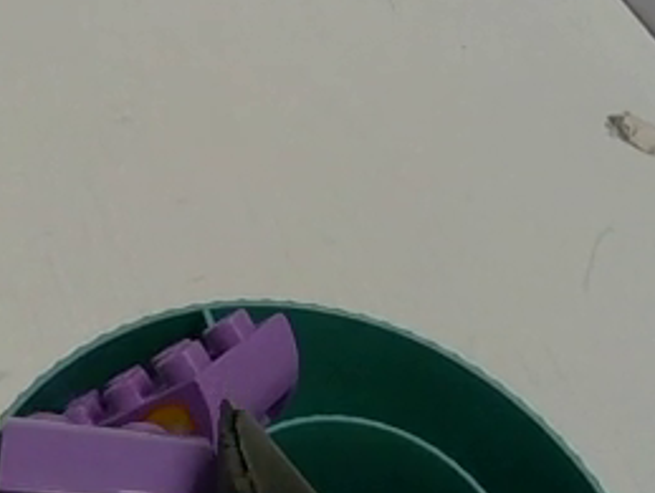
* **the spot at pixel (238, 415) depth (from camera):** 140 millimetres
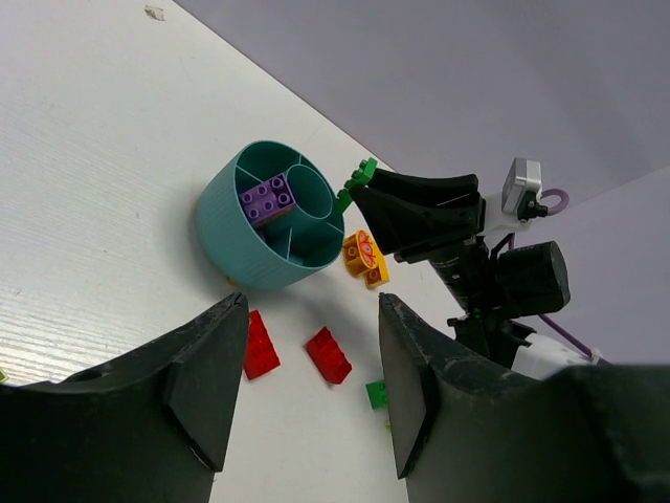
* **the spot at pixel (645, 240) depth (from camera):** 815 millimetres
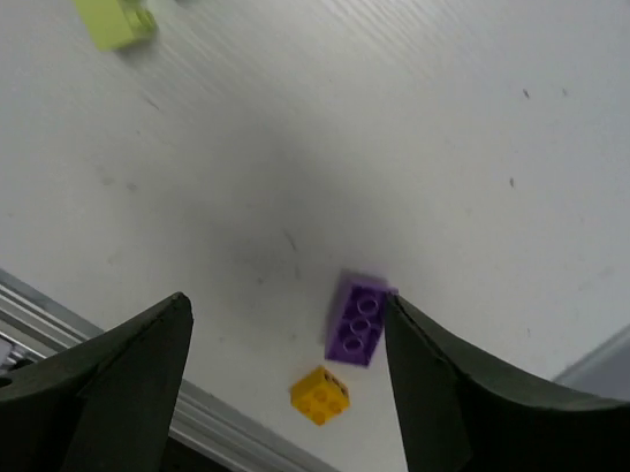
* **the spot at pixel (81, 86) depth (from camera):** 249 millimetres
